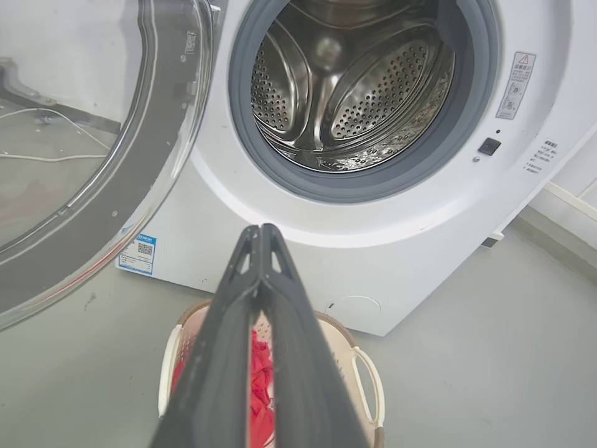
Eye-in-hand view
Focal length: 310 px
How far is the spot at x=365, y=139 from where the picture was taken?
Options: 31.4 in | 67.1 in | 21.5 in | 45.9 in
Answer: 31.4 in
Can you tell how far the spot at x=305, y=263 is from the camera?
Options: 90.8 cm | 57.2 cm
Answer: 57.2 cm
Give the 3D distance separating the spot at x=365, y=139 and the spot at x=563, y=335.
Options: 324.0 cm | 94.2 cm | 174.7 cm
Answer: 94.2 cm
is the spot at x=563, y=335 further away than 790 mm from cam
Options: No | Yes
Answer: Yes
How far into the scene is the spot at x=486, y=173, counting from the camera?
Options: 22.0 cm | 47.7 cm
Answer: 47.7 cm
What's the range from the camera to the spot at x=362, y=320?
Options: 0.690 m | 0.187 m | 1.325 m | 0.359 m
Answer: 0.690 m
